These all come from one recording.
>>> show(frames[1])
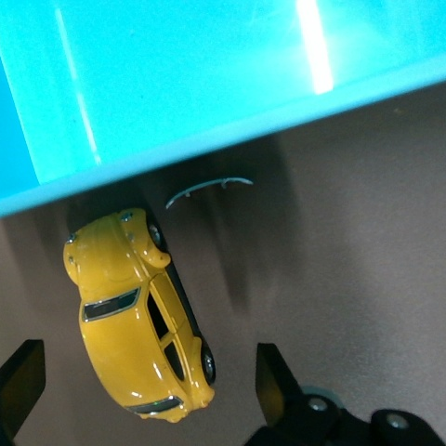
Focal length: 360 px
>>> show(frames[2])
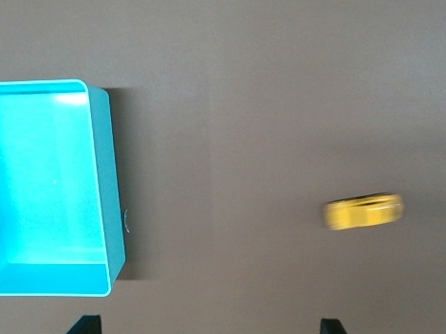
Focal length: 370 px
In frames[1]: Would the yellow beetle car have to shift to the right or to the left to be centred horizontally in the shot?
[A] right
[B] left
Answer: [A]
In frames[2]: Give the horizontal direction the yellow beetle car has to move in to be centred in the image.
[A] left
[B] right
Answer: [A]
